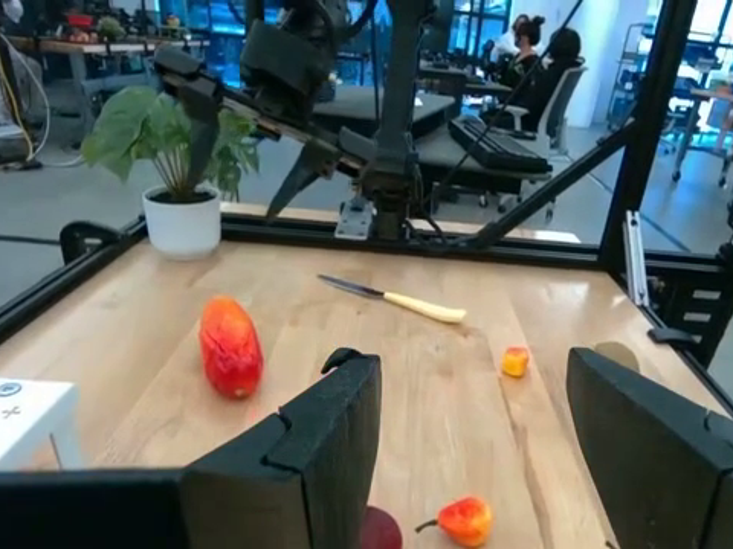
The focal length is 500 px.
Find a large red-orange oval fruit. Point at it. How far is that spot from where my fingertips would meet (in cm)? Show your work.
Where the fingertips would meet: pixel (472, 365), depth ≈ 11.0 cm
Large red-orange oval fruit: pixel (228, 333), depth ≈ 44.0 cm
Ahead = object depth − fingertip depth = 44.0 − 11.0 = 33.0 cm
Right of the fingertips ≈ -18.7 cm
Down from the fingertips ≈ 2.9 cm
Straight-line distance = √(ahead² + right² + down²) = √(33.0² + (-18.7)² + 2.9²) = 38.0 cm
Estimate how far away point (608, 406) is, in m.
0.09
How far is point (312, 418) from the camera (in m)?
0.07
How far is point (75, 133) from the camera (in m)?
4.15
